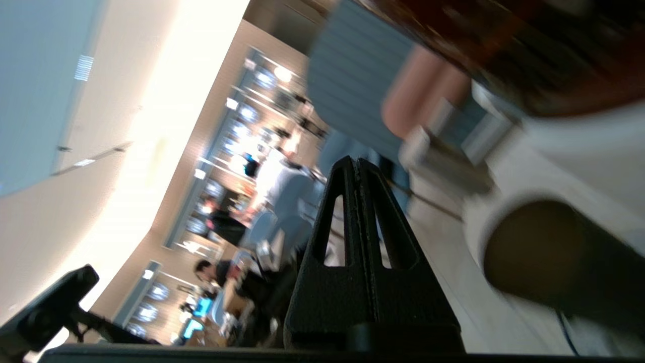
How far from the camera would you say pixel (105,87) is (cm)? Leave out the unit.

375.3

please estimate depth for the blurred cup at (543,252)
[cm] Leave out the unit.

19.7

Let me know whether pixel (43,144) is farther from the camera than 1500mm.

yes

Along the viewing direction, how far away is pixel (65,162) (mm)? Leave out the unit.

3698

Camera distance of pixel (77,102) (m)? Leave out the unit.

3.449

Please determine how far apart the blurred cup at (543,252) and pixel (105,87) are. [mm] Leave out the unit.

4623

